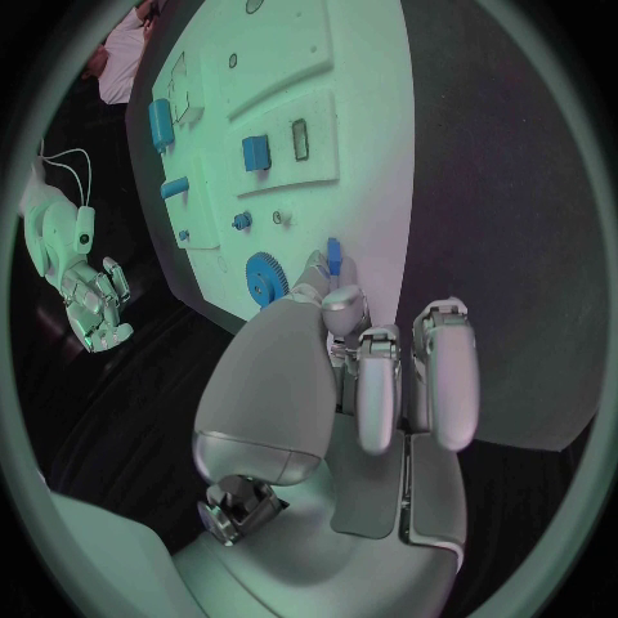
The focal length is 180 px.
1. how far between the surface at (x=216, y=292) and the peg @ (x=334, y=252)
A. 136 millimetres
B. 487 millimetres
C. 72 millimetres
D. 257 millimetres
D
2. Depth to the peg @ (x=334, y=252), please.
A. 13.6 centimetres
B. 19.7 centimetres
A
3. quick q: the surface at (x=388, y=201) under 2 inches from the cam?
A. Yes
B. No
B
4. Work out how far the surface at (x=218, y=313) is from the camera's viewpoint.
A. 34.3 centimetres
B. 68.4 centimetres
A
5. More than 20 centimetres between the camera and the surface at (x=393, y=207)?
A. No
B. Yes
A
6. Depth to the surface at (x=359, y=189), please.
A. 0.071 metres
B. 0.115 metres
B
